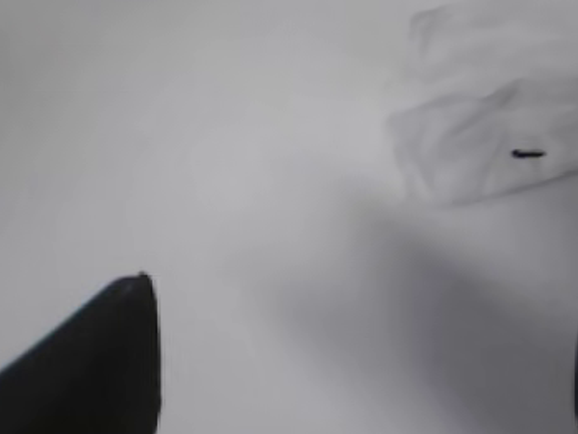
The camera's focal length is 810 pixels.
Operator: please estimate depth for point <267, 219>
Robot: Approximately 238mm.
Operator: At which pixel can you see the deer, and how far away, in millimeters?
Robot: Deer not found.
